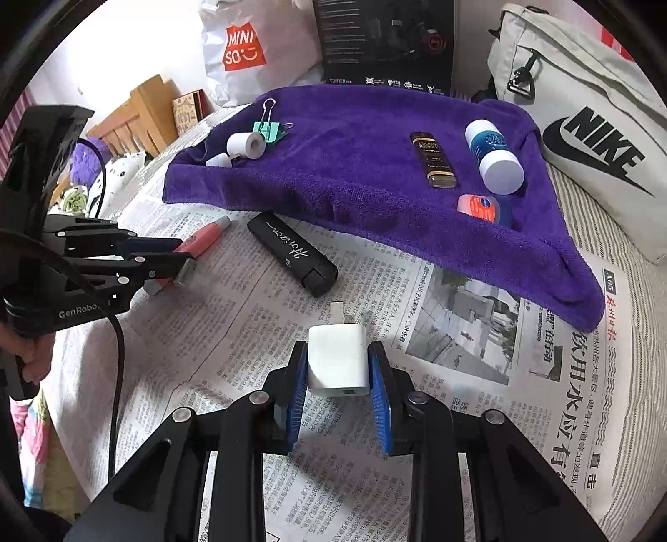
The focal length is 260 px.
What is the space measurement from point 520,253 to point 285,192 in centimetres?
14.7

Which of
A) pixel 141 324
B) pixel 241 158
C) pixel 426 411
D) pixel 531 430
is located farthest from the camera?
pixel 241 158

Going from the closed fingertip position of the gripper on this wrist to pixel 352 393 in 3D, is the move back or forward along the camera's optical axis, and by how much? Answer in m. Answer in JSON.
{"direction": "back", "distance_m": 0.026}

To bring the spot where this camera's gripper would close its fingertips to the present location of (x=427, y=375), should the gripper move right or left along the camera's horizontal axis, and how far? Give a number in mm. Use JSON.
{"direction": "right", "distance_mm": 43}

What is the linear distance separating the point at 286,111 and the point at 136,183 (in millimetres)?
260

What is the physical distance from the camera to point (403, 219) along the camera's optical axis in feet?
0.44

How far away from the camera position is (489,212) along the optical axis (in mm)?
136

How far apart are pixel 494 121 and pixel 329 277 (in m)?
0.25

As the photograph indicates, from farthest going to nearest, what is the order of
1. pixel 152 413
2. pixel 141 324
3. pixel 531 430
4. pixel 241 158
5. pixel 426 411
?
1. pixel 241 158
2. pixel 141 324
3. pixel 152 413
4. pixel 531 430
5. pixel 426 411

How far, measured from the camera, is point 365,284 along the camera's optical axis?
5.86 inches

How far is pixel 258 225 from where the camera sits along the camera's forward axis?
0.17 m

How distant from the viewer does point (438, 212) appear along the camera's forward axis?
123 mm

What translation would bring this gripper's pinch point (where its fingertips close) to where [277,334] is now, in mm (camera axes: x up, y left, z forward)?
(9, 35, 9)

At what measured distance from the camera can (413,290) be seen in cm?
14.3

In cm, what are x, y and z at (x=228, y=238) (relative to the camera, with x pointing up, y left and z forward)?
(3.6, 8.6, 18.4)

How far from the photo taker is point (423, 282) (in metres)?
0.14

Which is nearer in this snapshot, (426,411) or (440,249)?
(426,411)

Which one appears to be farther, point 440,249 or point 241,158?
point 241,158

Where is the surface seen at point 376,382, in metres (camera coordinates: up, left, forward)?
(-0.037, -0.014, 0.091)

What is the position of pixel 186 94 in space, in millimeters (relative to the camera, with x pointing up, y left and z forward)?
(608, 488, 544)

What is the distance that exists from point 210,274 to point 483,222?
0.18 m

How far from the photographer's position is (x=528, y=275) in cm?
11.5

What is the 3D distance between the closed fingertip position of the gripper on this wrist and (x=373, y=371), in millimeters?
36

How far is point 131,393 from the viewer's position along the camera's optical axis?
12.0cm

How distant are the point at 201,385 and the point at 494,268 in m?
0.18

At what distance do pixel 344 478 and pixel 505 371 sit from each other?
0.317 ft

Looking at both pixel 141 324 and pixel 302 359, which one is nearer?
pixel 302 359
